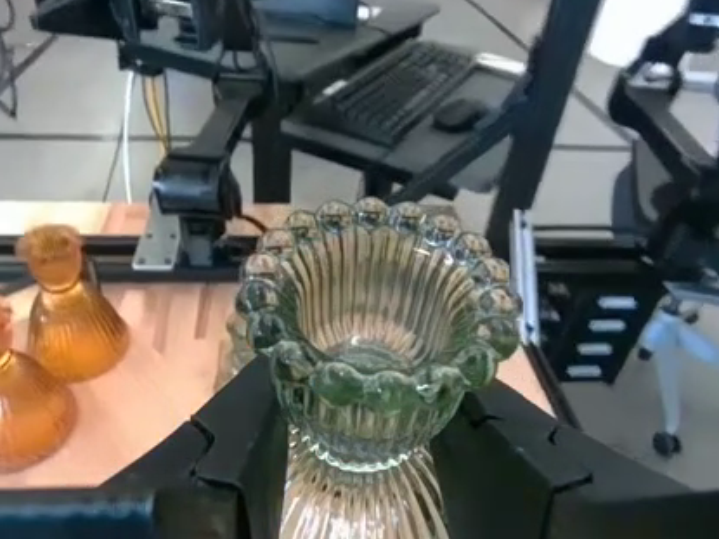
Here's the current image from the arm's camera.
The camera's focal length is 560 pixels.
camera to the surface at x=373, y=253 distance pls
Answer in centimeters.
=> Roughly 10.3 cm.
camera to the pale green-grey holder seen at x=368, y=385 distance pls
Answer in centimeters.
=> Roughly 7.8 cm.
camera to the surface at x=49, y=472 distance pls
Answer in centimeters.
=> Roughly 30.3 cm.
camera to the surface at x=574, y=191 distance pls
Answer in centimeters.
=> Roughly 281.4 cm.
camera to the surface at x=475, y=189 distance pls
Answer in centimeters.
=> Roughly 82.6 cm.
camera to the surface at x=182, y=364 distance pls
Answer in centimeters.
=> Roughly 57.4 cm.
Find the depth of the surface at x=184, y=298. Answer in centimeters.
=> Roughly 65.4 cm.
